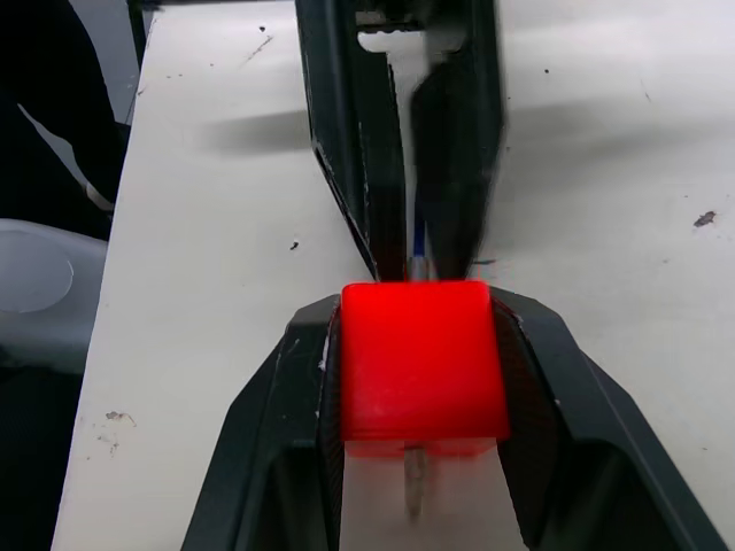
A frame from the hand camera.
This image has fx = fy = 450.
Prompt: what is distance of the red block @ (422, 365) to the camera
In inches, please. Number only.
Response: 3.1

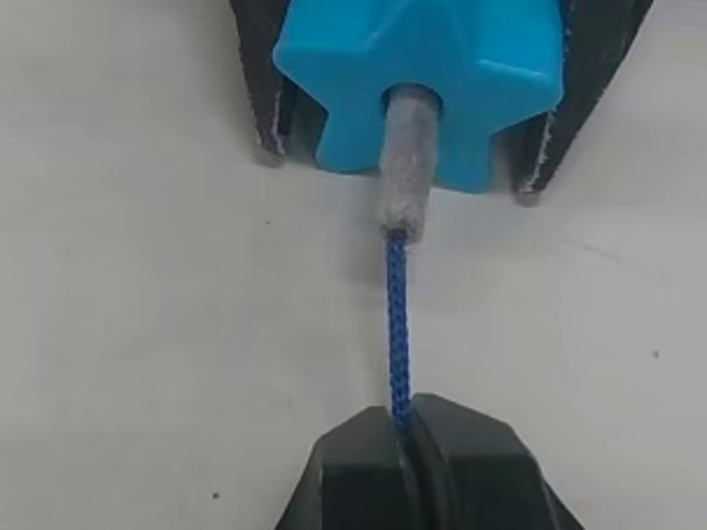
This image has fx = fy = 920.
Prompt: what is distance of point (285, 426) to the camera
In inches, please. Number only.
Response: 4.0

